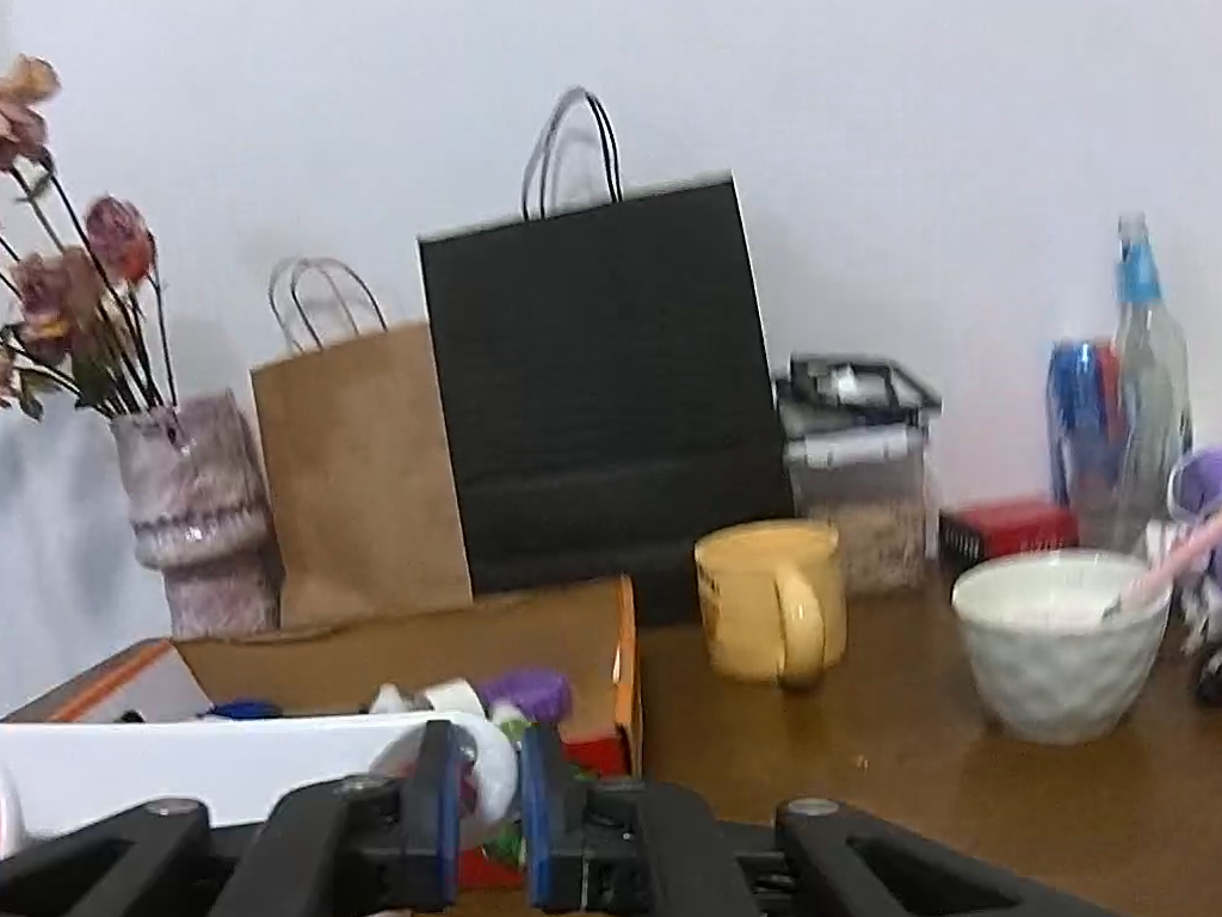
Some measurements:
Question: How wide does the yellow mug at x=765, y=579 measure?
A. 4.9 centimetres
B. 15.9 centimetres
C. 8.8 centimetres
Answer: C

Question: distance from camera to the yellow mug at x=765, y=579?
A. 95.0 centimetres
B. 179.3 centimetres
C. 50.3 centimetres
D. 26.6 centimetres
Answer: C

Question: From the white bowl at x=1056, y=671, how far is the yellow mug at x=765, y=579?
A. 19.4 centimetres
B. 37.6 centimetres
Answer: A

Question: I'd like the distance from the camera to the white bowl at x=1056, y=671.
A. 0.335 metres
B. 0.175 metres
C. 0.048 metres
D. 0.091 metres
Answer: A

